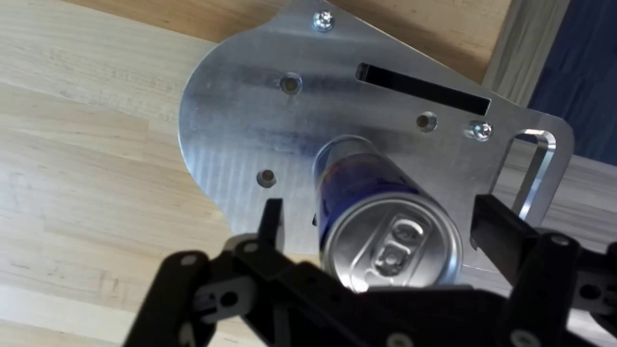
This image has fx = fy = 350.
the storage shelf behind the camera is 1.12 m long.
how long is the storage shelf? 1.12 m
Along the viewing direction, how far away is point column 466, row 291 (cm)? 9.4 cm
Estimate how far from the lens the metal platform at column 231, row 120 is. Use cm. 24.9 cm
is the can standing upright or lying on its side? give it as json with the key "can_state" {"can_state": "upright"}
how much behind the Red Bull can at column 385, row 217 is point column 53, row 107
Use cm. 13.3 cm
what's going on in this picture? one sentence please a black robot gripper is reaching around a small drink can that stands on a metal plate over a light wooden surface.
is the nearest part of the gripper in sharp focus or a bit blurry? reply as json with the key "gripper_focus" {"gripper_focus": "a bit blurry"}
